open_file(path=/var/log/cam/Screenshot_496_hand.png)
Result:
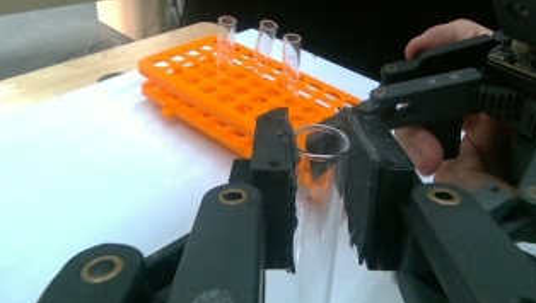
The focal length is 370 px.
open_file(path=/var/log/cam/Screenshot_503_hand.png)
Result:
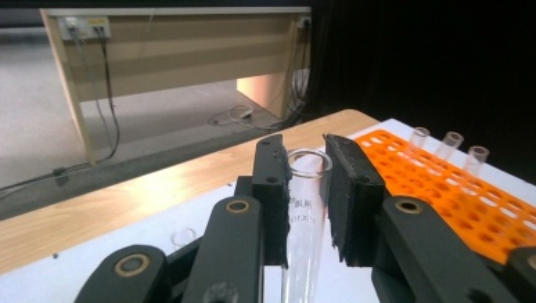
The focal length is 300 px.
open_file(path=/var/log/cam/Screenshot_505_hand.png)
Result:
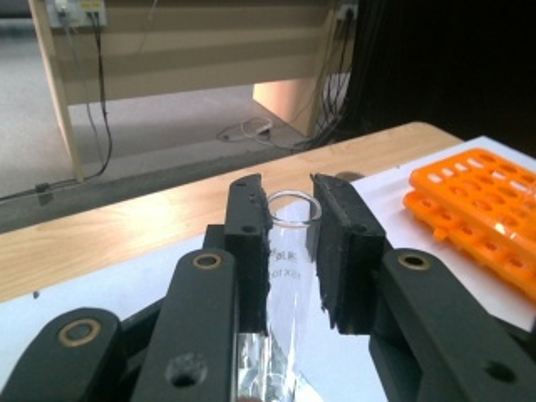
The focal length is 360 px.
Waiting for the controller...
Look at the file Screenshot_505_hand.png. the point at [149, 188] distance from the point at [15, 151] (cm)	71.7
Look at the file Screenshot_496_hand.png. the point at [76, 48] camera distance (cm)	185.9
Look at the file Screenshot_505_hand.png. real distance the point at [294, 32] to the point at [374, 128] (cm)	54.9
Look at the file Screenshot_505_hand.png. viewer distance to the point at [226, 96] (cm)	232.4
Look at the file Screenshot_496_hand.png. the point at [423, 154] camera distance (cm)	17.5
